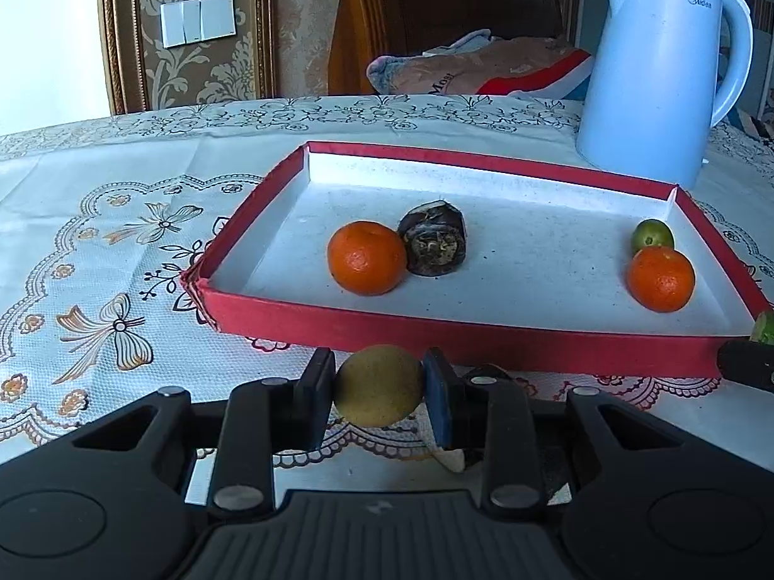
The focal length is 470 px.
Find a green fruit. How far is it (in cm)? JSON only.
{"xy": [650, 232], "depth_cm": 27.8}
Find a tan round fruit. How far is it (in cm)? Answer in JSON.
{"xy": [377, 385], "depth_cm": 13.5}
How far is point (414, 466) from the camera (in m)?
0.18
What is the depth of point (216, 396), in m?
0.20
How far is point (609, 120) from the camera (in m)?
0.43
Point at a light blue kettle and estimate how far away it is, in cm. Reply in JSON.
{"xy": [654, 104], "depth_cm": 39.3}
